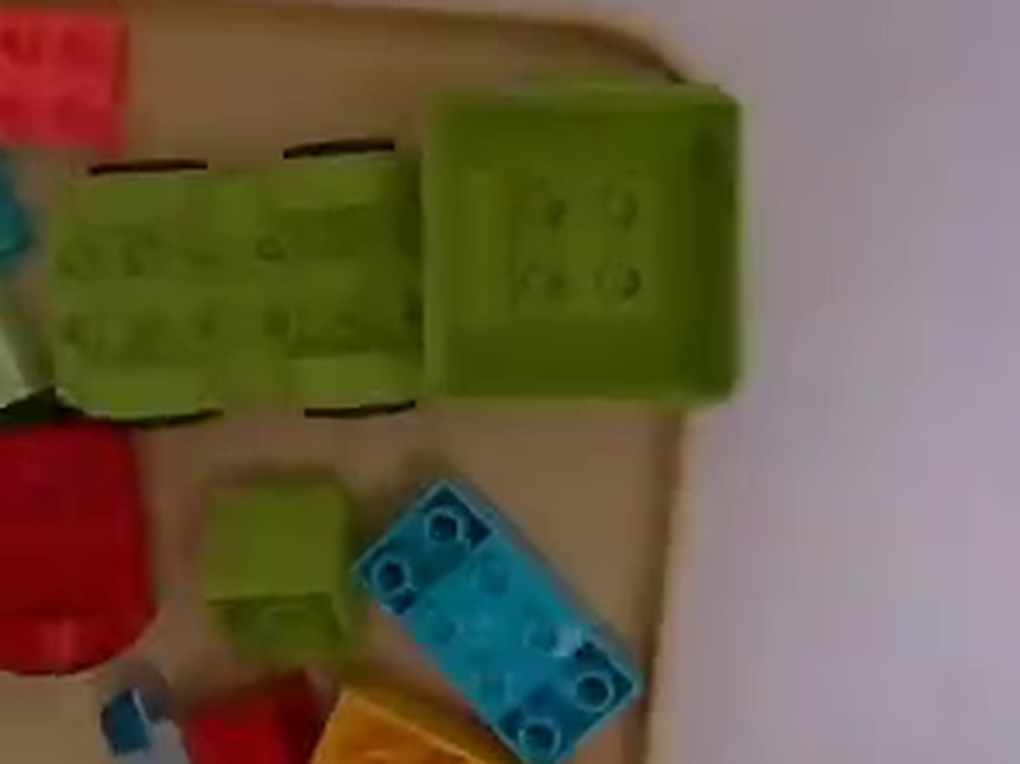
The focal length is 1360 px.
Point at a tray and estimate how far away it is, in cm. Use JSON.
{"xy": [648, 637], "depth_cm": 31.8}
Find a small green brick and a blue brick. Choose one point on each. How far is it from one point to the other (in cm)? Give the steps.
Small green brick: pixel (278, 572), depth ≈ 30.3 cm
Blue brick: pixel (496, 623), depth ≈ 30.3 cm
Offset in the image plane ≈ 5.0 cm
Depth offset = 30.3 - 30.3 = 0.0 cm
Total distance = √(offset in the image plane² + depth offset²) = √(5.0² + 0.0²) = 5.0 cm
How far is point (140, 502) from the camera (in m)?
0.324
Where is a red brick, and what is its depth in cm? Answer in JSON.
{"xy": [1, 77], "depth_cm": 32.9}
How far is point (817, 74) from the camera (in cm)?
31.0
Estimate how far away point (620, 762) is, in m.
0.317
